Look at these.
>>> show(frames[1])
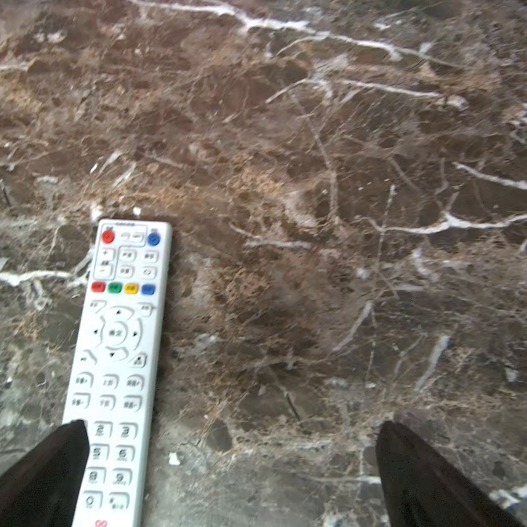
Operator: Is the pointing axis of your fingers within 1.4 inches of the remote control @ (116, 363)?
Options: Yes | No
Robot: No
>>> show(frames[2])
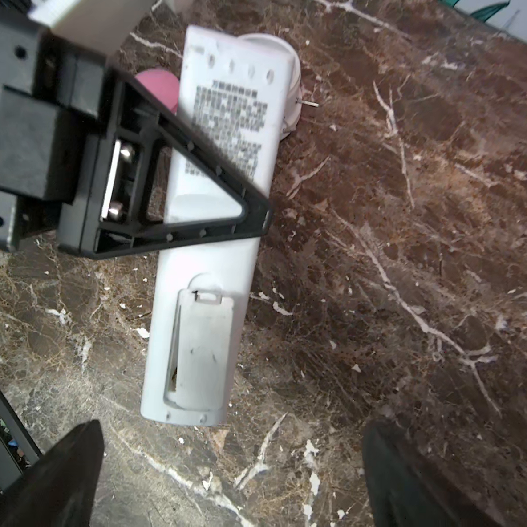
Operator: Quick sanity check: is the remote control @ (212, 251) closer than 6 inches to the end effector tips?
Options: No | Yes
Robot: Yes
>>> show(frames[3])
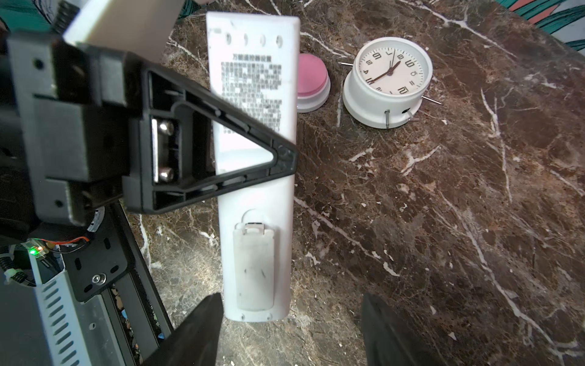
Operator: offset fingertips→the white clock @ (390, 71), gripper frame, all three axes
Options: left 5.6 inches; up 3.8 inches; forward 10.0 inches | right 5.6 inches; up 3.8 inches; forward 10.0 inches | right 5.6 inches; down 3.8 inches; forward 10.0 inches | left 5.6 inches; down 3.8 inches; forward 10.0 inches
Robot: right 5.6 inches; up 3.8 inches; forward 10.0 inches
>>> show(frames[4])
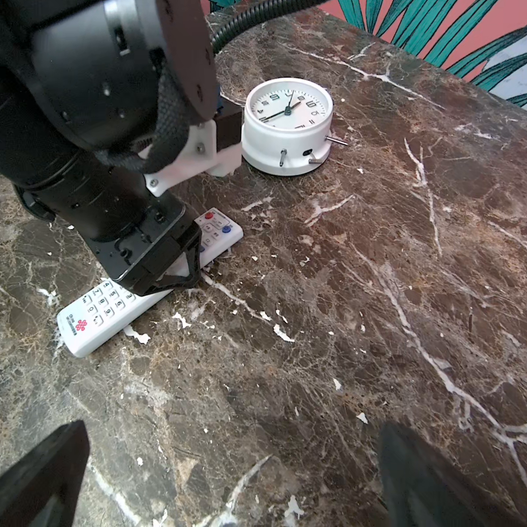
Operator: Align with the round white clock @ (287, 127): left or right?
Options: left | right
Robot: right
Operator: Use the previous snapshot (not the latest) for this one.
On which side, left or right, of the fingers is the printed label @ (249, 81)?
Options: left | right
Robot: left
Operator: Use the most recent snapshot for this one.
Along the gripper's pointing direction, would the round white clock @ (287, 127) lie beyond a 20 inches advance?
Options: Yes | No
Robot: No
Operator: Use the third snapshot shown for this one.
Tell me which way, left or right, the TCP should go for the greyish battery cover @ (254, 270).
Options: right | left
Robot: left
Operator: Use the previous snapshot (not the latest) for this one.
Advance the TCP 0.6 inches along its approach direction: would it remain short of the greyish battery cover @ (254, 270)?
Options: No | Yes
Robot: Yes
